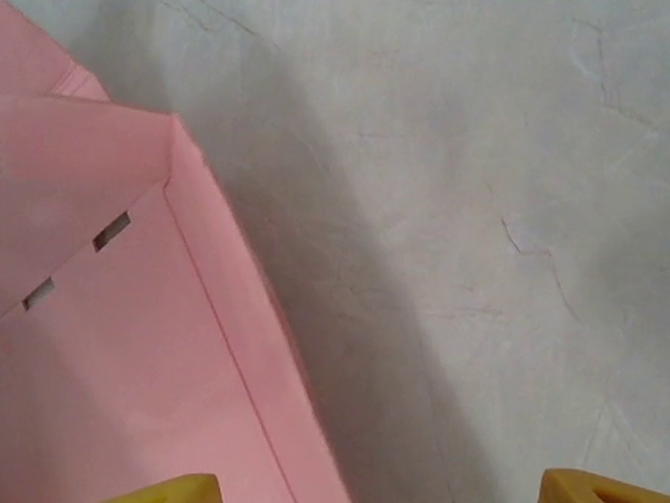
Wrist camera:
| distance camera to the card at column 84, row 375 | 20.7 centimeters |
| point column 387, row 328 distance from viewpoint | 15.7 centimeters |
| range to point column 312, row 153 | 17.1 centimeters |
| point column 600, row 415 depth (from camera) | 13.1 centimeters |
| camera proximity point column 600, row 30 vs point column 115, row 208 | point column 600, row 30 |
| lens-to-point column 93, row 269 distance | 20.8 centimeters |
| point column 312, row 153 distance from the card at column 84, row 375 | 11.5 centimeters |
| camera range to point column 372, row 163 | 16.2 centimeters |
